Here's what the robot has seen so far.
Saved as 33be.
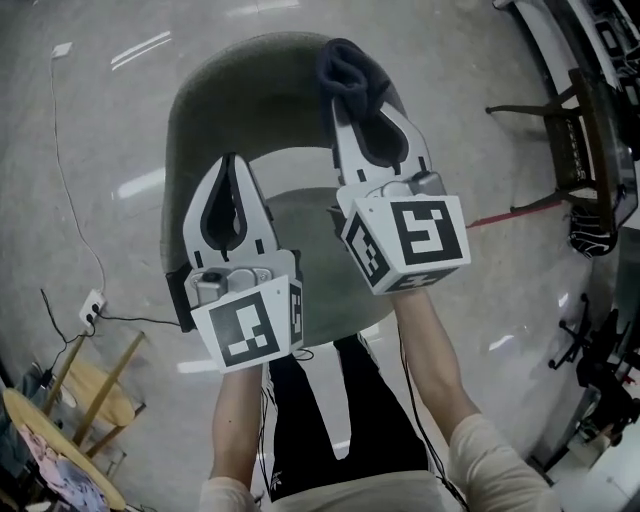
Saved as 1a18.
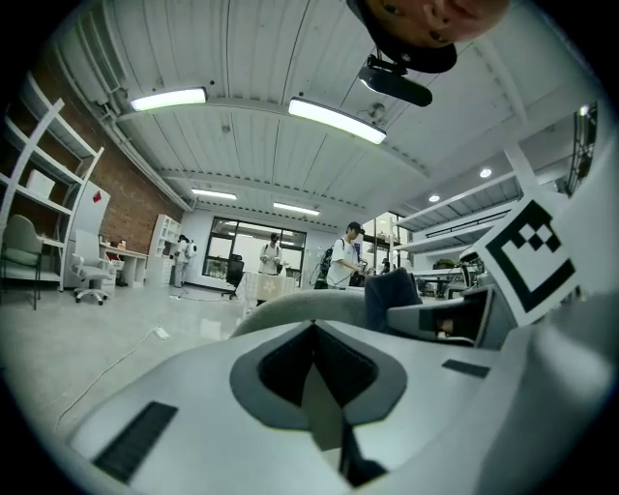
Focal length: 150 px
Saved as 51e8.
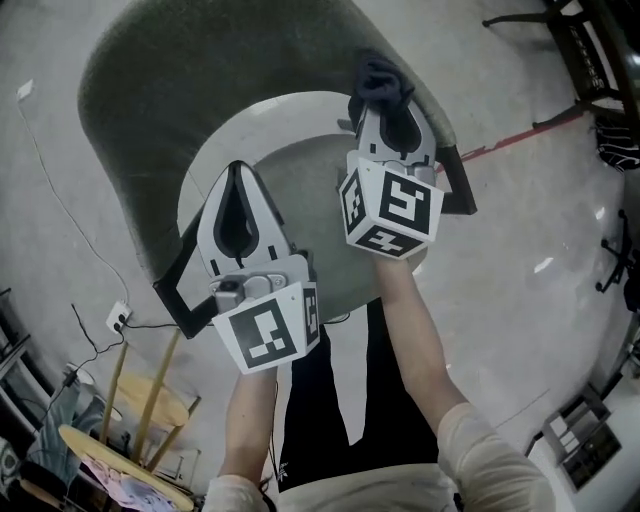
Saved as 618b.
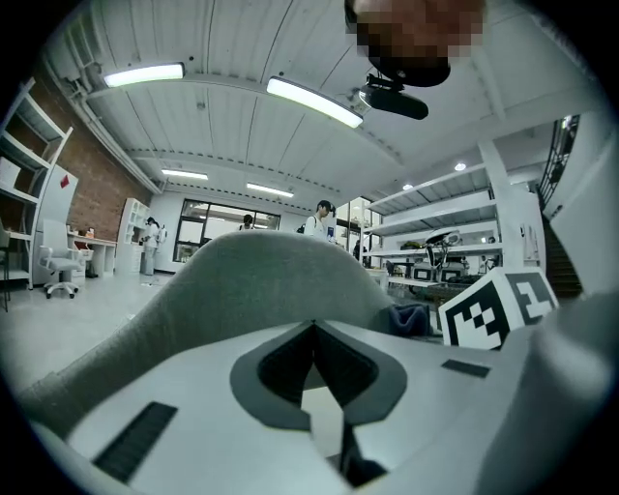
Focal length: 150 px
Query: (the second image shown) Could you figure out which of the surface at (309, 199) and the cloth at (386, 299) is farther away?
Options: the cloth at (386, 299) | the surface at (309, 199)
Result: the surface at (309, 199)
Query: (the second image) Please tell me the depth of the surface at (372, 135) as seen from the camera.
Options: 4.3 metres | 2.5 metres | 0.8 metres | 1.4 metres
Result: 1.4 metres
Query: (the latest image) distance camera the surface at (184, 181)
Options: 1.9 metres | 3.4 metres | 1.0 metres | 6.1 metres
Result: 3.4 metres
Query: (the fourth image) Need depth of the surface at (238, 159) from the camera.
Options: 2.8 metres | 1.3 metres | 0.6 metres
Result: 2.8 metres
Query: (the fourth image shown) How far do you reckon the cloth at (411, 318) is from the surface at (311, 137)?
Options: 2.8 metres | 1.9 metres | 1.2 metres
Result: 2.8 metres
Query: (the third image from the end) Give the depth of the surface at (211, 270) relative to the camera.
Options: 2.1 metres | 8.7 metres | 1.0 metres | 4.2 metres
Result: 4.2 metres
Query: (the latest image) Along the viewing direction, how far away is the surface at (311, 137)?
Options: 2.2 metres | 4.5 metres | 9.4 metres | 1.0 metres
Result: 2.2 metres
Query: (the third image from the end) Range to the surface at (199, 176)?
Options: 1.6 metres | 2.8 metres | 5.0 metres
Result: 2.8 metres
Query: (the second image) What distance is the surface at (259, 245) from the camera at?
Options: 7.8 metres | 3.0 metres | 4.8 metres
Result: 4.8 metres
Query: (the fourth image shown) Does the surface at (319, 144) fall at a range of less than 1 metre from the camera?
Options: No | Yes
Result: No
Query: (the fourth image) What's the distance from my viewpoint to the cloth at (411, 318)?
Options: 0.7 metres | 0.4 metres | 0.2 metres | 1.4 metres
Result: 0.2 metres
